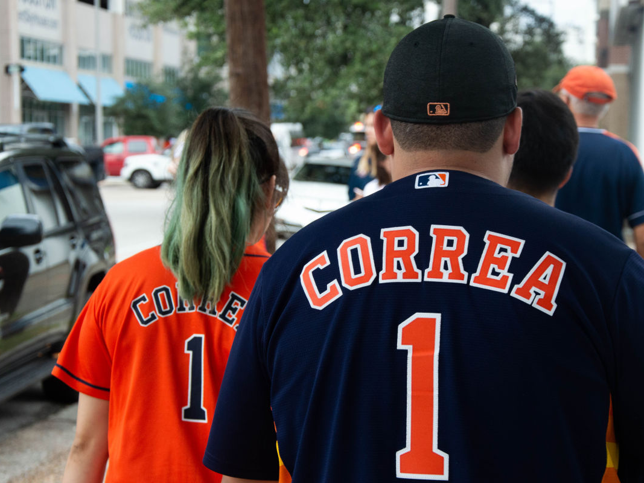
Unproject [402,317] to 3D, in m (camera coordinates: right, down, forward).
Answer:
(0.14, 0.13, 1.39)

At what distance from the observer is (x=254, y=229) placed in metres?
2.29

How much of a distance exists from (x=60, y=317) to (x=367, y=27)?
52.0 ft

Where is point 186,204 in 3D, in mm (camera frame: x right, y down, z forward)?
(-378, -102, 2197)

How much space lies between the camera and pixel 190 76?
42.1 metres

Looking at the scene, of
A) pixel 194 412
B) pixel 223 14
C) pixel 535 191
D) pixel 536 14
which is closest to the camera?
pixel 194 412

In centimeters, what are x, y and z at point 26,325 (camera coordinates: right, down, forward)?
(-203, 58, 543)

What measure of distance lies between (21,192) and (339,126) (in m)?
55.9

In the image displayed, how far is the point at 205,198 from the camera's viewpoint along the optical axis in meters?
2.19

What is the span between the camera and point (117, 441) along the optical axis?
7.03 ft

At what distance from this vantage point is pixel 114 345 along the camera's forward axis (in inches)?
84.6

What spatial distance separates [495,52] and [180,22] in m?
21.5

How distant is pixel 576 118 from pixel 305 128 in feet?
181

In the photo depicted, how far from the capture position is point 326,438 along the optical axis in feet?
4.79

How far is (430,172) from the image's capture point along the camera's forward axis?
4.89 feet

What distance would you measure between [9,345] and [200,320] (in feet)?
11.7

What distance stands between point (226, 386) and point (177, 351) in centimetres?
57

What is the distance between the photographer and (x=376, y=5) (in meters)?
19.8

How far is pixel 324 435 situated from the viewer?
1.46 metres

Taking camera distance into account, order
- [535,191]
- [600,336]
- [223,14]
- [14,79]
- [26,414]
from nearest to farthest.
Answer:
[600,336] < [535,191] < [26,414] < [223,14] < [14,79]

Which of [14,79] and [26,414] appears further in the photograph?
[14,79]

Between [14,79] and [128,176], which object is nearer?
[128,176]
